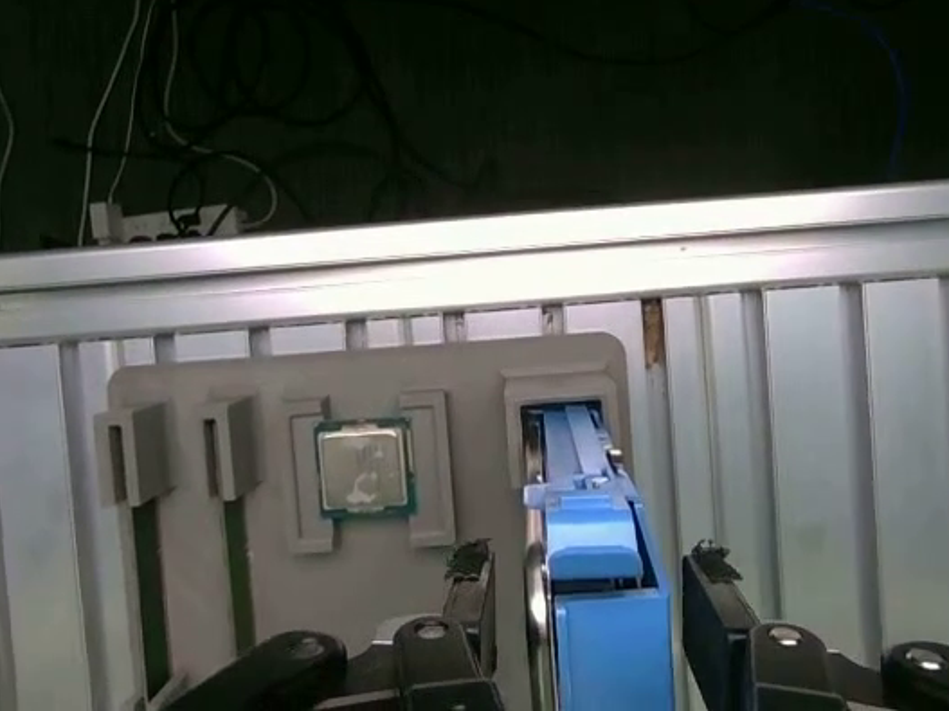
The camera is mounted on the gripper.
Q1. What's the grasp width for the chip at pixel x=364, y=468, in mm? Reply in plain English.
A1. Something like 36 millimeters.

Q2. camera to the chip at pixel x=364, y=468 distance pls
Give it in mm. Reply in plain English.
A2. 267 millimeters from the camera.

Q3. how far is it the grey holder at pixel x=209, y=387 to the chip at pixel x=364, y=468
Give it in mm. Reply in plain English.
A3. 70 millimeters

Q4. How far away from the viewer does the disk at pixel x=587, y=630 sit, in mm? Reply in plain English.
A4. It's roughly 128 millimeters from the lens.

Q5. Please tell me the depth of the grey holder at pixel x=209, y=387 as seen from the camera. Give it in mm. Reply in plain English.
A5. Looks like 278 millimeters.

